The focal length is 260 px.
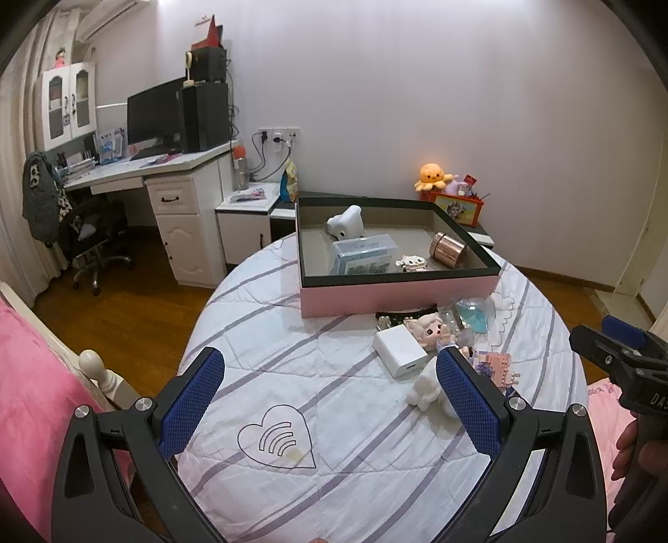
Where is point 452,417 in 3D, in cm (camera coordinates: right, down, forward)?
(12.1, 13.8, 19.9)

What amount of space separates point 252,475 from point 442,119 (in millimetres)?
1579

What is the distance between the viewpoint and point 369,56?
3.209ft

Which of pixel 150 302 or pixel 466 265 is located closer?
pixel 466 265

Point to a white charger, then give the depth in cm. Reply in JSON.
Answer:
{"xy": [400, 346], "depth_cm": 25.2}

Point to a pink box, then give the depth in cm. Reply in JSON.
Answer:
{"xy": [397, 290], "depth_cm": 29.7}

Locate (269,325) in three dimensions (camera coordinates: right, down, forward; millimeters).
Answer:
(-67, 58, 287)

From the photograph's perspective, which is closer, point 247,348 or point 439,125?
point 247,348

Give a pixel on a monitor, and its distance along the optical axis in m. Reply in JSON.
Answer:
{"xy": [155, 113], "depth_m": 1.074}

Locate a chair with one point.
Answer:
(92, 238)

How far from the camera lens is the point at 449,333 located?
25.7 cm

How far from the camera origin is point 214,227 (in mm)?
1250

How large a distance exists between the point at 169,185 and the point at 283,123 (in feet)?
2.35

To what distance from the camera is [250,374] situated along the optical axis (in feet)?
0.77

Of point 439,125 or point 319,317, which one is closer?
point 319,317

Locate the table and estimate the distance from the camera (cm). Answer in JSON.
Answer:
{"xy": [292, 376], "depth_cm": 23.6}

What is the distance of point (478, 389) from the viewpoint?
2.84 inches

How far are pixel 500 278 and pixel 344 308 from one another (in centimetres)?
29.5

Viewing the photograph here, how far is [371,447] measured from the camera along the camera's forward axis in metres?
0.18

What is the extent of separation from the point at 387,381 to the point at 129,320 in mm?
1456

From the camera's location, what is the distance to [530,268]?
159.1 cm

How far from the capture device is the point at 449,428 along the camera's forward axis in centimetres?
19.0
